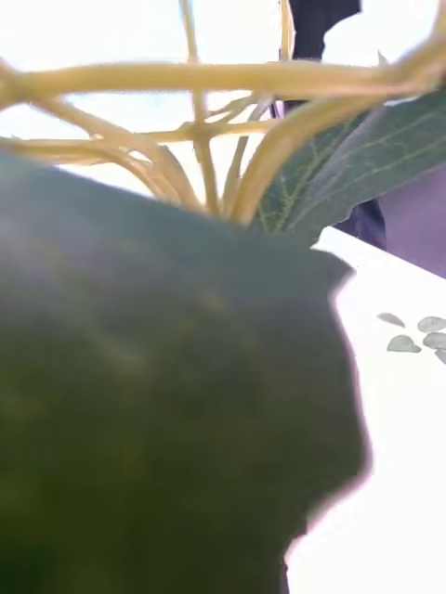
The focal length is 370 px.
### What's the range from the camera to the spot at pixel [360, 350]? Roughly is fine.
49 cm

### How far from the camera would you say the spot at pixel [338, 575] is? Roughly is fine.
32 cm

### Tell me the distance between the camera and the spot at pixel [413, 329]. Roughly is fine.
49 cm

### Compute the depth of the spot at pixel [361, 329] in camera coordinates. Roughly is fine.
52 cm

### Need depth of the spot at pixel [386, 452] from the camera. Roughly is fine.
39 cm

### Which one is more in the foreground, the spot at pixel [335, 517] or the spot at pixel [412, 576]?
the spot at pixel [412, 576]

